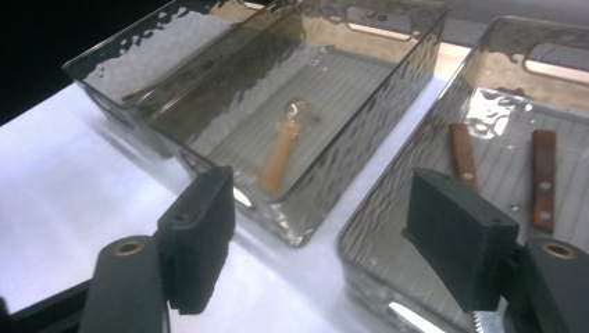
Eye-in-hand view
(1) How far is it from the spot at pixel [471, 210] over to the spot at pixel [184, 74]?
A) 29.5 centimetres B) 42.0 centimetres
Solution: A
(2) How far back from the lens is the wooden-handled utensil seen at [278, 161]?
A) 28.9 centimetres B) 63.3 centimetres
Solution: A
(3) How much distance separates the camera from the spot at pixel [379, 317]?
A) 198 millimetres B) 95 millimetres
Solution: A
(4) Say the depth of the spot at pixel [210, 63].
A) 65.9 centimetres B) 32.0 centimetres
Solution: B
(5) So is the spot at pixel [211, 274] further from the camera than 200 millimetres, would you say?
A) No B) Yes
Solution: A
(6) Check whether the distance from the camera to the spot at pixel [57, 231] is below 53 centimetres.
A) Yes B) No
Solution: A
